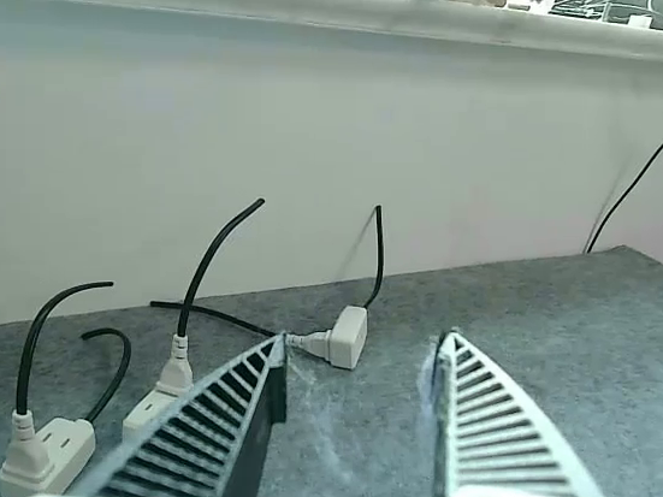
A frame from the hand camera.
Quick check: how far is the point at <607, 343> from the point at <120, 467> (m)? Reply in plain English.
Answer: The estimated distance from the point at <120, 467> to the point at <607, 343> is 0.488 m.
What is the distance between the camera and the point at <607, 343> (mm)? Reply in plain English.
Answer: In camera coordinates, the point at <607, 343> has a depth of 484 mm.
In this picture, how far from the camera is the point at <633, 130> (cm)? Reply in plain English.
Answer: The depth of the point at <633, 130> is 62.4 cm.
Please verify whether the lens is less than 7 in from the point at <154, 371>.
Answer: no
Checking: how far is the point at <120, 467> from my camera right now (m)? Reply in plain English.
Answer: The point at <120, 467> appears at a camera distance of 0.084 m.
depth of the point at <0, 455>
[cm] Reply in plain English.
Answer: The camera is separated from the point at <0, 455> by 30.7 cm.
